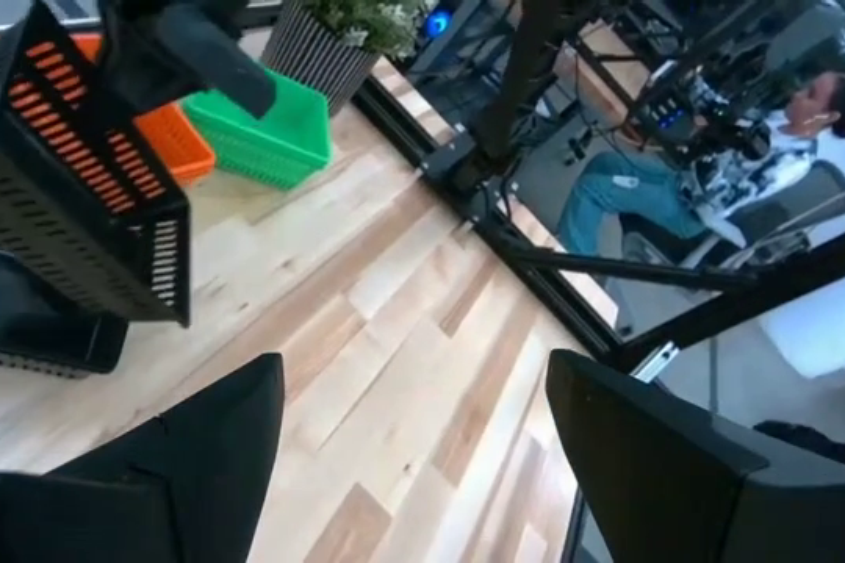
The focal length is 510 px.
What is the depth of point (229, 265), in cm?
48.9
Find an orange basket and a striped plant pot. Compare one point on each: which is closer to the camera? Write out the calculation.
Orange basket: pixel (165, 125), depth ≈ 46.6 cm
Striped plant pot: pixel (307, 53), depth ≈ 62.8 cm
Comparison: 46.6 < 62.8
Closer: orange basket
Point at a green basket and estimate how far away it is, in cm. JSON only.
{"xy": [273, 149], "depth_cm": 51.7}
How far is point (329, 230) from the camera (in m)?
0.60
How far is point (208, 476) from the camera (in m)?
0.07
